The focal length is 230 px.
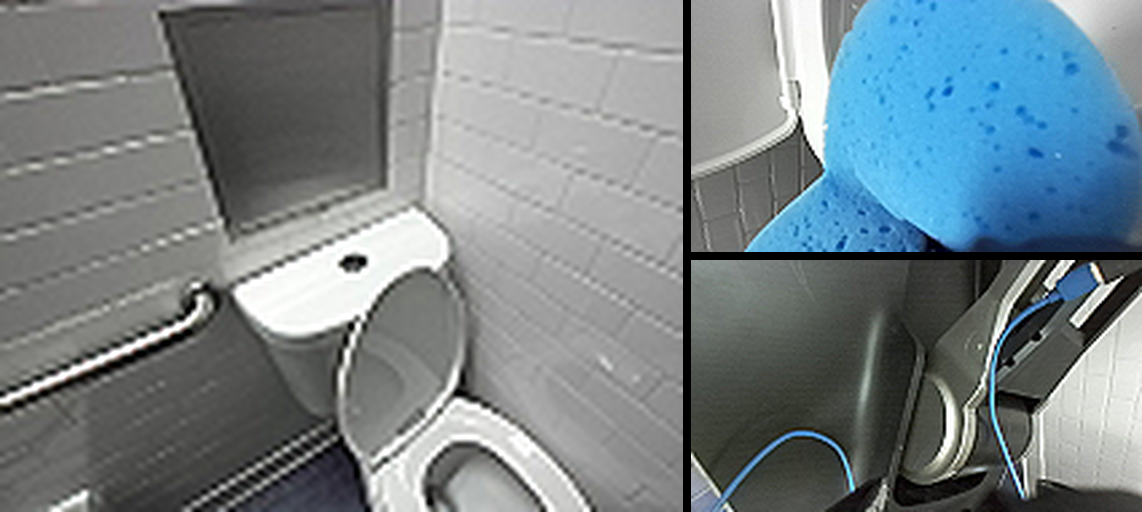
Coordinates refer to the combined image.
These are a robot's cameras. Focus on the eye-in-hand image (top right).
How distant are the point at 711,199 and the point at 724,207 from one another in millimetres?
41

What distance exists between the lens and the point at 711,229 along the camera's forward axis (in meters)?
0.596

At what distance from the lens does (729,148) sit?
1.027ft

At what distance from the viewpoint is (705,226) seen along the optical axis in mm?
585

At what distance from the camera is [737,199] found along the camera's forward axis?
0.622m

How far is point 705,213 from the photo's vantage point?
0.577 meters

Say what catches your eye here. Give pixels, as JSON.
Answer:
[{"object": "sponge", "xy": [974, 121]}]

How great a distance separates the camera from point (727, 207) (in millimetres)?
609

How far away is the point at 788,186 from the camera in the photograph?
719 millimetres

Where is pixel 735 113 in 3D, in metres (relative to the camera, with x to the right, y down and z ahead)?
(-0.232, -0.019, 0.309)

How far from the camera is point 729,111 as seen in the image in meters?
0.306

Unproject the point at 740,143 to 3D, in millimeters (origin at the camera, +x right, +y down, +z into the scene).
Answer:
(-232, 21, 319)

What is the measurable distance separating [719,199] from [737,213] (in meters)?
0.066
